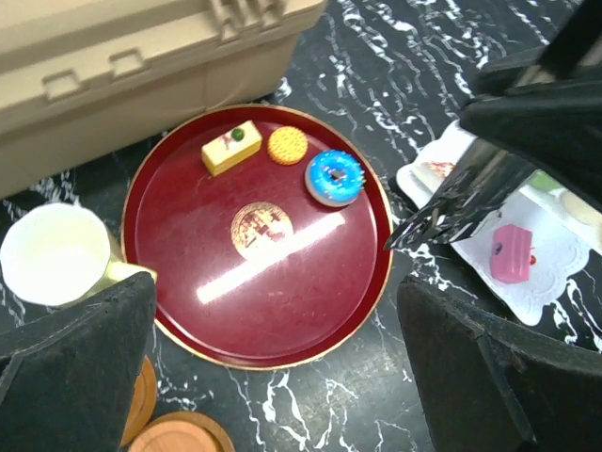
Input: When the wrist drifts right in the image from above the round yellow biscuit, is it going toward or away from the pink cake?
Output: toward
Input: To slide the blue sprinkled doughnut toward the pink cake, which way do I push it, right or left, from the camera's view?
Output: right
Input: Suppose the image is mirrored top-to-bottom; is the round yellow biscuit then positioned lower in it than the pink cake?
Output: yes
